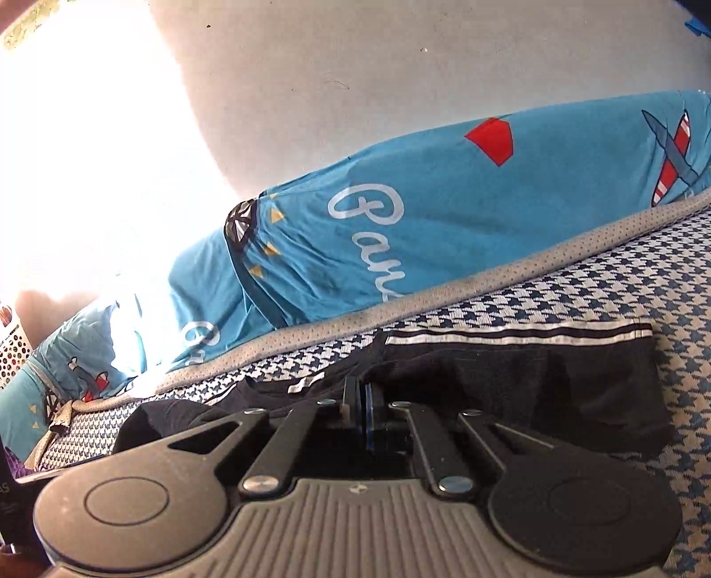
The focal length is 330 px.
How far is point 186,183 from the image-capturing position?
0.445 meters

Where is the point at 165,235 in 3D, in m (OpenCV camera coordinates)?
(-0.325, -0.124, 0.487)

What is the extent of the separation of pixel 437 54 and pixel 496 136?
0.150 meters

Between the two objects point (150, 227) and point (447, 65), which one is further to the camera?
point (150, 227)

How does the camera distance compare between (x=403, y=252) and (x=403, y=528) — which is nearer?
(x=403, y=528)

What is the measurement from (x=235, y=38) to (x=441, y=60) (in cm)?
29.0

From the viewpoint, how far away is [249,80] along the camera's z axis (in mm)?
366

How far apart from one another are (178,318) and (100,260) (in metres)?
0.281

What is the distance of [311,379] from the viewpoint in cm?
32.7

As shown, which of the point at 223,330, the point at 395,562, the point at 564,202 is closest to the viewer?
the point at 395,562

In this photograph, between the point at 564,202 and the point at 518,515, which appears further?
the point at 564,202

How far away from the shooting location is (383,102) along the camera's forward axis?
380mm

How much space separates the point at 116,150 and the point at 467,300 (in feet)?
1.961

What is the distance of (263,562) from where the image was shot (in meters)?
0.037

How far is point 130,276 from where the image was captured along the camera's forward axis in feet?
1.530

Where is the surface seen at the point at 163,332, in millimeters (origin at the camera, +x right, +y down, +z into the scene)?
(-305, 37, 459)

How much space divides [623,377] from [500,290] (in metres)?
0.177

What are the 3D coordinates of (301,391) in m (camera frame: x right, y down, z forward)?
(-0.055, 0.082, 0.318)

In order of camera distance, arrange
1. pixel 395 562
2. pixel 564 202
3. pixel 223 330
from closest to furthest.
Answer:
pixel 395 562 < pixel 564 202 < pixel 223 330

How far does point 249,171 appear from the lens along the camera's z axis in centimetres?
43.5

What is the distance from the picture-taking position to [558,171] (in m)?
0.320

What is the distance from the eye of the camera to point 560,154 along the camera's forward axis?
31.5 centimetres

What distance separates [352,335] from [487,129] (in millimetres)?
295
